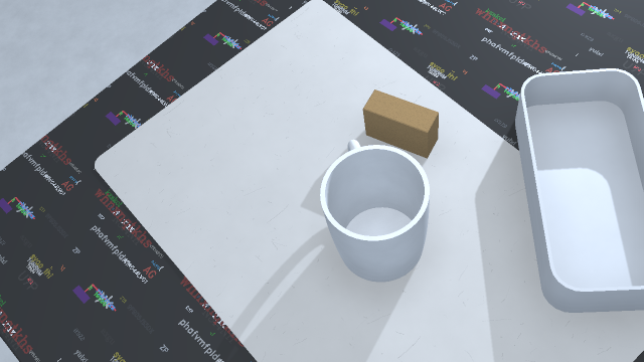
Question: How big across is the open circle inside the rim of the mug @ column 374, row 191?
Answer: 86mm

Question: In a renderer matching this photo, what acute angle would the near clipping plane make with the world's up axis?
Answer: 59 degrees

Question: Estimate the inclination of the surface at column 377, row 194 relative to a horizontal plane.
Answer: 85 degrees

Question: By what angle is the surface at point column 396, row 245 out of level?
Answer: 89 degrees

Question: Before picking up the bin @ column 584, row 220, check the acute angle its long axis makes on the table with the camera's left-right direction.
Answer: 90 degrees

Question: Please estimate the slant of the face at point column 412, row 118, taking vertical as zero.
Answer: 90 degrees

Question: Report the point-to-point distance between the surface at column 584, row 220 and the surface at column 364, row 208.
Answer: 212mm

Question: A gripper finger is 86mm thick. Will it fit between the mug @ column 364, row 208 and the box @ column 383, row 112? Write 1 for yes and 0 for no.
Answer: 0

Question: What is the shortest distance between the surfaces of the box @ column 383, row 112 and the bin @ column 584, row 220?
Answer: 81mm

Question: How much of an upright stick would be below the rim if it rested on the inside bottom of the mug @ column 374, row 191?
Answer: 103mm

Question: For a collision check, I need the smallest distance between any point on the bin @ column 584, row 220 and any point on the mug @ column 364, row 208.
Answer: 100mm

